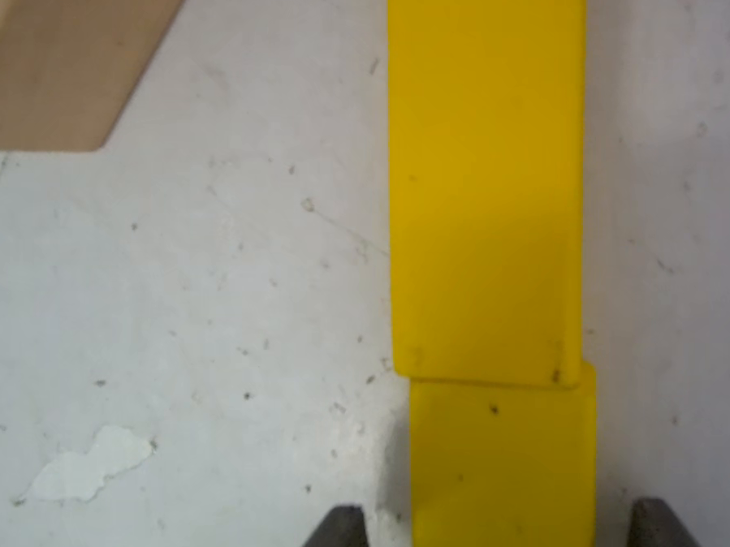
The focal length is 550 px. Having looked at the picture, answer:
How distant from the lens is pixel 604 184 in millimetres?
87

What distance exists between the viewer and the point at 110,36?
0.11 metres

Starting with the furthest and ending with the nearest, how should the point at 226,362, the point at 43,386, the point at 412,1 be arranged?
the point at 43,386
the point at 226,362
the point at 412,1

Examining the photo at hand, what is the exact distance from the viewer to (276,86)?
107mm

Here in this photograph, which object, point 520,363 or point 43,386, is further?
point 43,386

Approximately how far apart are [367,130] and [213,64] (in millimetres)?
33

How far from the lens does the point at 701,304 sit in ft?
0.28

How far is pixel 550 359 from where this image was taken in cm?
8.4

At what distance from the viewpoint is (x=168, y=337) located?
0.13 metres

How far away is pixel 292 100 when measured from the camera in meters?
0.11

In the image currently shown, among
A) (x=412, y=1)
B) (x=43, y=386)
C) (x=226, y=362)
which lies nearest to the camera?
(x=412, y=1)

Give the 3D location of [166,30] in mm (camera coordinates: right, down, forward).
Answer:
(-36, -44, 114)

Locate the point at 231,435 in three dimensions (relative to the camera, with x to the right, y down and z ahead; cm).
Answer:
(-2.5, 3.0, 12.5)

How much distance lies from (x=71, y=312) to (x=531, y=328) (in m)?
0.10

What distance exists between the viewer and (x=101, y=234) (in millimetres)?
129

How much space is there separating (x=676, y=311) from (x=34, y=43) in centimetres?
11.2

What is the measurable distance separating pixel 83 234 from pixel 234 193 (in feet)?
0.12

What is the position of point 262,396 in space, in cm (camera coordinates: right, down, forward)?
(-1.9, 2.2, 12.0)

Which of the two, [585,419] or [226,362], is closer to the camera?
[585,419]

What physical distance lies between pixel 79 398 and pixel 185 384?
27 mm

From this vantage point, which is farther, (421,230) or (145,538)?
(145,538)

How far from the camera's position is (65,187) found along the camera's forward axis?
13.1cm

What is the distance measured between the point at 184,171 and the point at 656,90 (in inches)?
3.57
